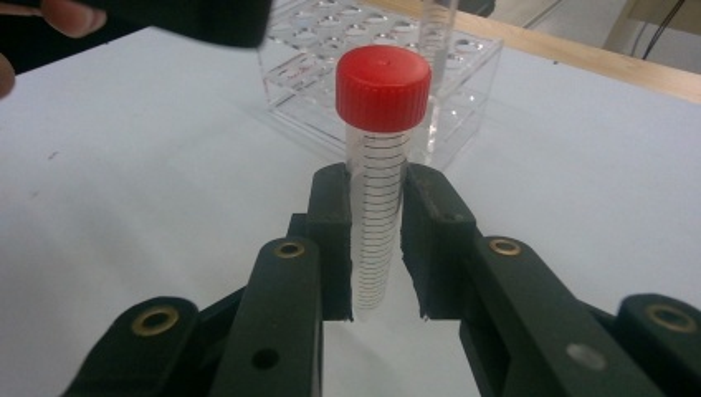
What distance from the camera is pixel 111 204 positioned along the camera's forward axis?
239mm

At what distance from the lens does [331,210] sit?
3.06 inches

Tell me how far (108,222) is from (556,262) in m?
0.274

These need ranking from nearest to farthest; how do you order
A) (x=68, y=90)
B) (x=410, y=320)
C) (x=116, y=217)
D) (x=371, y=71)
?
1. (x=371, y=71)
2. (x=410, y=320)
3. (x=116, y=217)
4. (x=68, y=90)

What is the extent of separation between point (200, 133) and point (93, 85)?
14.5 centimetres

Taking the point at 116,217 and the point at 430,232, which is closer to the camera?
the point at 430,232

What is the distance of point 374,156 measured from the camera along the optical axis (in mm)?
80

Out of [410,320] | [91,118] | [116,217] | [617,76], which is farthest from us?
[617,76]

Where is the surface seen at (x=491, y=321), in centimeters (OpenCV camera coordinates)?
(2.7, 2.4, 6.8)

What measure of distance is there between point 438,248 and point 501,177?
0.192 meters

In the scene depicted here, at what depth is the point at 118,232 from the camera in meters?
0.223

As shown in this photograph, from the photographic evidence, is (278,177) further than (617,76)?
No

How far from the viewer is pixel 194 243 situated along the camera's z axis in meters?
0.217

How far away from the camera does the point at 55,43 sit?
437 millimetres

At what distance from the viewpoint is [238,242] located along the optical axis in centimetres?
21.7

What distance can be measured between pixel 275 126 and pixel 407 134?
0.229m

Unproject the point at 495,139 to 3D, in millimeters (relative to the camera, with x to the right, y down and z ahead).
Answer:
(110, -44, 273)

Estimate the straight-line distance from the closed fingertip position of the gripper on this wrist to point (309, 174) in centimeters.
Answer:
14.7

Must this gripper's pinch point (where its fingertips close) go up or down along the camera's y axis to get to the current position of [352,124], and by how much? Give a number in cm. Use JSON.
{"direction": "up", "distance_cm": 2.1}

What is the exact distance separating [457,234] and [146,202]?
8.98 inches

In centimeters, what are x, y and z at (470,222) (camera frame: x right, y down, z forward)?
(2.5, 0.5, 7.5)

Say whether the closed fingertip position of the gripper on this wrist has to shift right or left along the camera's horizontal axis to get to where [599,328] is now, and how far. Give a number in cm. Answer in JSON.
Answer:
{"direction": "right", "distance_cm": 2.7}

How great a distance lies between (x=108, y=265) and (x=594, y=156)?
0.329m

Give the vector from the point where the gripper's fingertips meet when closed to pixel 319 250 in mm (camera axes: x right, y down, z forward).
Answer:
(-15, 4, -37)

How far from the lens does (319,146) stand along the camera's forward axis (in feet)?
0.899

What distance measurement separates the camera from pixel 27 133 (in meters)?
0.291

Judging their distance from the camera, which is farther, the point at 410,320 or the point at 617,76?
the point at 617,76
